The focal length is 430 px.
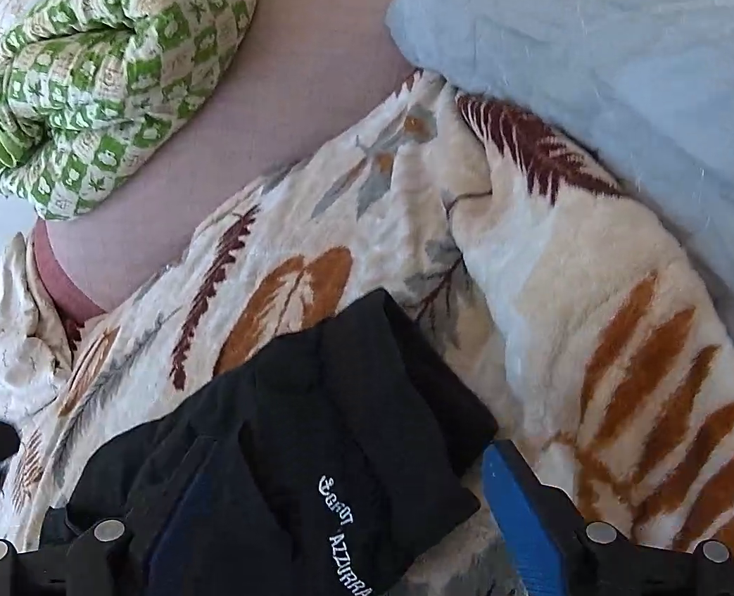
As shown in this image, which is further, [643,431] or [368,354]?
[368,354]

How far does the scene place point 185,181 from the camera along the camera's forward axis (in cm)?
51.4

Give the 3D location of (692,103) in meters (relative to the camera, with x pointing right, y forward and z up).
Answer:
(0.116, 0.110, 0.072)

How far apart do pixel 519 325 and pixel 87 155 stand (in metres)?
0.531

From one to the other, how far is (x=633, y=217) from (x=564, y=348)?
0.189 feet

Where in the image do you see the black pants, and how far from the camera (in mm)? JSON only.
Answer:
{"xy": [303, 477], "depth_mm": 190}

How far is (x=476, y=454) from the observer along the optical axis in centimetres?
16.7

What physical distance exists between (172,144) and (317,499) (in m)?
0.473

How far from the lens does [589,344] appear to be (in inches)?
4.62

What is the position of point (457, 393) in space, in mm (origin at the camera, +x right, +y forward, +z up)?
(40, 184, -42)

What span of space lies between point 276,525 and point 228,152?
450mm

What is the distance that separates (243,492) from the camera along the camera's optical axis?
7.99 inches

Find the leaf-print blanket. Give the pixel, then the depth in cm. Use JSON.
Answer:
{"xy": [606, 349], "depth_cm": 11.2}

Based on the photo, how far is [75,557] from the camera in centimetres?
5.7

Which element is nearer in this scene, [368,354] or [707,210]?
[707,210]

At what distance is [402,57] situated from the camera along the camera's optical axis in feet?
1.523

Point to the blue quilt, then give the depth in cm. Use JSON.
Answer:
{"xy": [676, 53], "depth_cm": 11.2}

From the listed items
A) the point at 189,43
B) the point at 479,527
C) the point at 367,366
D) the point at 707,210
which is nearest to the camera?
the point at 707,210

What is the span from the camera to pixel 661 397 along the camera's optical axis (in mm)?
99

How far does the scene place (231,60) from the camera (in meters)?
0.444
